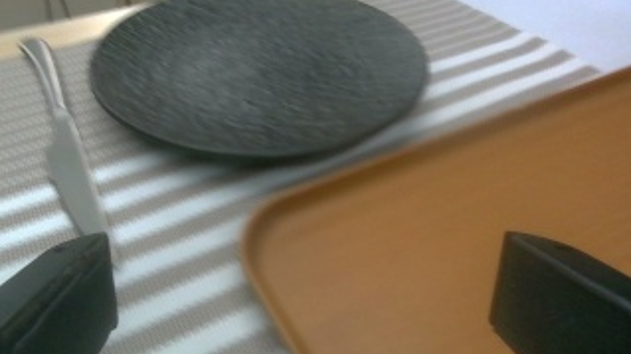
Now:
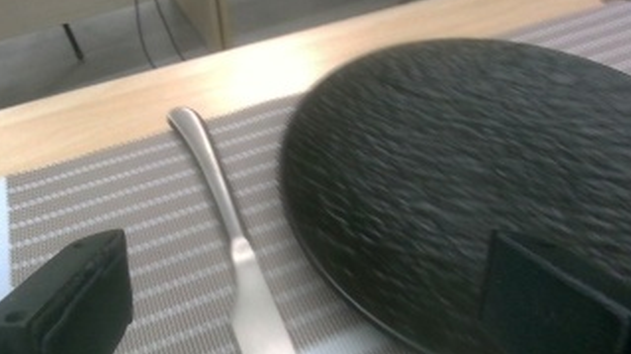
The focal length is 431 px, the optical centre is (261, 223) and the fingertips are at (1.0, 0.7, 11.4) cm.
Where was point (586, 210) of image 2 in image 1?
[320, 80]
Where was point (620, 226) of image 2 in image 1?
[338, 87]
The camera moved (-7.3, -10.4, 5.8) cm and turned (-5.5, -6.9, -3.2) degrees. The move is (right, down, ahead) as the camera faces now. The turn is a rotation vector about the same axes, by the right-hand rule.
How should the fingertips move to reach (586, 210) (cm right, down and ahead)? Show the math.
Match in image 1: (320, 80)
Lens distortion: small
Corrected for the turn = (320, 80) rotated by (5.5, 6.9, 3.2) degrees = (387, 33)
Disparity in x = 387 - 586 = -199 px
Pixels from centre = 387 - 261 = 126 px
Depth = (focal length × move right - pixels from centre × move ahead) / disparity = (431 × (-7.3) - 126 × 5.8) / (-199) = (-3146.3 - 730.8) / (-199) = -3877.1 / (-199) = 19.5 cm
Right of the camera ≈ 14.9 cm
Down from the camera ≈ -0.6 cm
Offset = (right, down, depth) - fingertips = (14.9, -0.6, 19.5) - (1.0, 0.7, 11.4) = (13.9, -1.3, 8.1) cm
Between the fingers? no
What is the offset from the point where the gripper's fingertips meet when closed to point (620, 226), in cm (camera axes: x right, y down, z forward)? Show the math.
Match in image 1: (338, 87)
Lens distortion: small
Corrected for the turn = (338, 87) rotated by (5.5, 6.9, 3.2) degrees = (406, 41)
Disparity in x = 406 - 620 = -214 px
Pixels from centre = 406 - 261 = 145 px
Depth = (focal length × move right - pixels from centre × move ahead) / disparity = (431 × (-7.3) - 145 × 5.8) / (-214) = (-3146.3 - 841) / (-214) = -3987.3 / (-214) = 18.6 cm
Right of the camera ≈ 15.7 cm
Down from the camera ≈ 0.1 cm
Offset = (right, down, depth) - fingertips = (15.7, 0.1, 18.6) - (1.0, 0.7, 11.4) = (14.7, -0.6, 7.2) cm
Between the fingers? no
